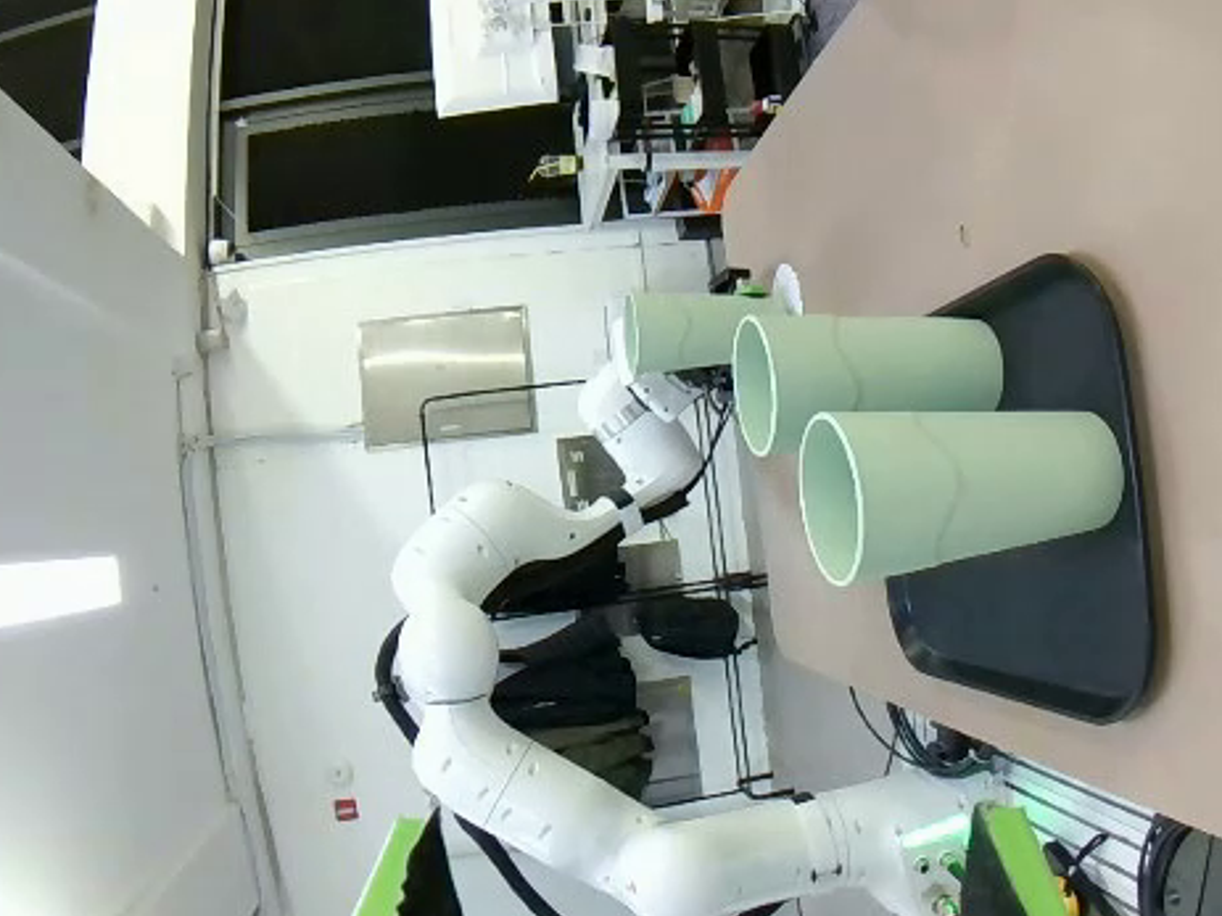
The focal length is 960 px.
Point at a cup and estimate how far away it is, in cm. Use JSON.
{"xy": [909, 492], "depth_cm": 43.5}
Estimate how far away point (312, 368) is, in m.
3.974
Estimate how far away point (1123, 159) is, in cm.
42.4
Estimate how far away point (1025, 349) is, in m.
0.545
